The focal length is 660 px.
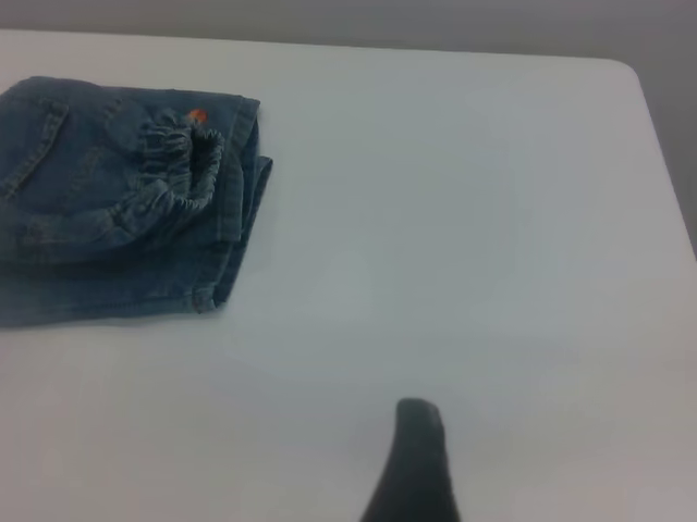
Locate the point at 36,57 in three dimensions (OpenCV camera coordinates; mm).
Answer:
(-328, -226, 717)

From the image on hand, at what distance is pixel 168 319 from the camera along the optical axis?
0.506 metres

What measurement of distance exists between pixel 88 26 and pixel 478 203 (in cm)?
52.8

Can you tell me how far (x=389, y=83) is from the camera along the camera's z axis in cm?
69.5

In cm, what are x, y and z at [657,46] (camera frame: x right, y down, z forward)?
(34.5, -24.3, 73.4)

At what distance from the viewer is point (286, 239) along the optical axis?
56.0 cm

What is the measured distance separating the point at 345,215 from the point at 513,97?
0.788 feet

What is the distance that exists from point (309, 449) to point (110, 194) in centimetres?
27.4

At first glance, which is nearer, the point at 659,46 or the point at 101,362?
the point at 101,362

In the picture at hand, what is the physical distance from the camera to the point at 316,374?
48.1 cm

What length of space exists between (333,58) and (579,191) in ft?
0.985

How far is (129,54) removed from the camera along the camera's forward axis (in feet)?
2.365

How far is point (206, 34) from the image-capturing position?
2.606 feet

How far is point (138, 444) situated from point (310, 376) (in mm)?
124

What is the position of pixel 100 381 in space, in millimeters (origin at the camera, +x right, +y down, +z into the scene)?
(-172, 82, 475)

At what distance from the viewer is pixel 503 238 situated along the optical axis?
56.3cm

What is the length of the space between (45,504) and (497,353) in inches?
12.65

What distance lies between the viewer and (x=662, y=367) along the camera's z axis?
0.492 metres

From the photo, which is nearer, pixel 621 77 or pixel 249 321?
pixel 249 321

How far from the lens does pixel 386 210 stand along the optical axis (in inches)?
22.90

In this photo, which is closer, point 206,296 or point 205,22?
point 206,296
